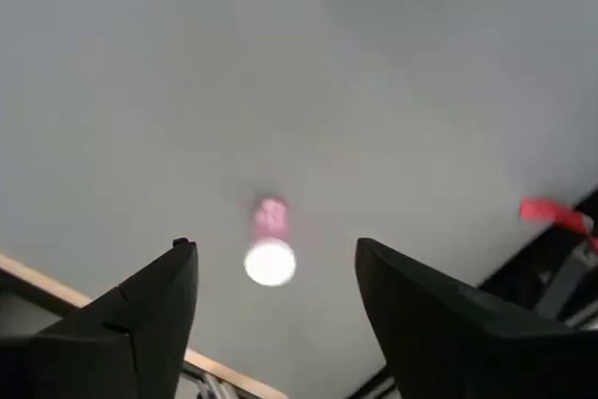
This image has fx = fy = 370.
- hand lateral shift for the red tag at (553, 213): 17.5 centimeters right
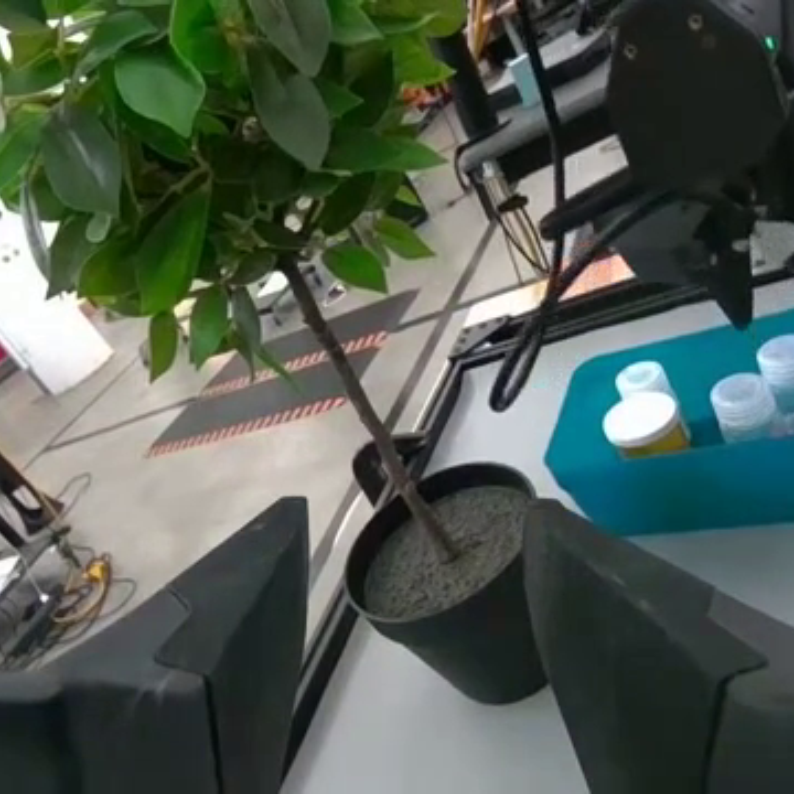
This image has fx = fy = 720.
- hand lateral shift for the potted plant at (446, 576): 4.0 centimeters right
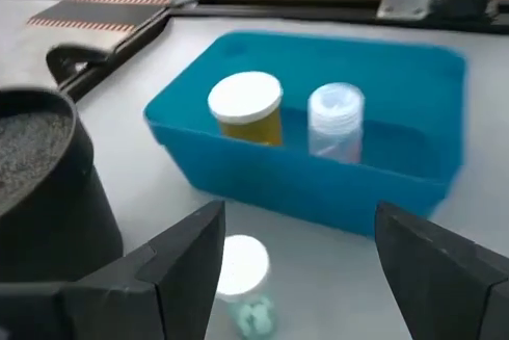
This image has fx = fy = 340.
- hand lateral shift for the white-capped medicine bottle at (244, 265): 2.0 centimeters left
